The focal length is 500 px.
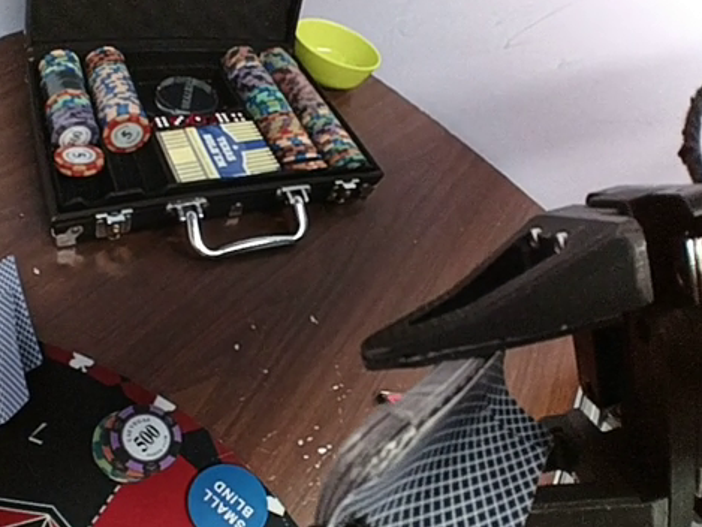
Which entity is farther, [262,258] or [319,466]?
[262,258]

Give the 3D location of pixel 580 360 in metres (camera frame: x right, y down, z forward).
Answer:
(0.083, 0.034, 0.167)

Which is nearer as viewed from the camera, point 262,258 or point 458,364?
point 458,364

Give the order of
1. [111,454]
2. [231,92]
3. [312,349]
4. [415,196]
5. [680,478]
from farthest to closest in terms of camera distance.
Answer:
1. [415,196]
2. [231,92]
3. [312,349]
4. [111,454]
5. [680,478]

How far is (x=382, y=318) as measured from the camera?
16.05 inches

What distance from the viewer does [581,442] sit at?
146 millimetres

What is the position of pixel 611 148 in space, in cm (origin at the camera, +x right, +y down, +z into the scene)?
(34.9, -15.6, 60.4)

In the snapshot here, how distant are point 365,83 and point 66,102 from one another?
400 millimetres

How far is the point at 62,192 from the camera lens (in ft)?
1.03

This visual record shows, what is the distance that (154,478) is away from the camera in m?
0.26

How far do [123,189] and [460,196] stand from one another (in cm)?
36.9

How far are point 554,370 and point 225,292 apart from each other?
0.32m

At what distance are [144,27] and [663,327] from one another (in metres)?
0.50

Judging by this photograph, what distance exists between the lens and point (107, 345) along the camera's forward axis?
0.29 metres

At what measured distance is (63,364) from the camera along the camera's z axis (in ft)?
0.89

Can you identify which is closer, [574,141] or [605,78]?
[605,78]

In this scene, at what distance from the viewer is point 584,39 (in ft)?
1.81

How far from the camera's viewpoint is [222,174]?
1.276 ft

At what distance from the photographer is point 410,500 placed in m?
0.10

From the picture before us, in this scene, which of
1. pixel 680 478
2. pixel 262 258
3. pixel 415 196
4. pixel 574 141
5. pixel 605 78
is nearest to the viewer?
pixel 680 478

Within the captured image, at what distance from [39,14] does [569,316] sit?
478 millimetres

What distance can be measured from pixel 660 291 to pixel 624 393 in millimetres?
41

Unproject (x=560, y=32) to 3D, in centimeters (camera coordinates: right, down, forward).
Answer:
(26.8, -29.7, 56.2)
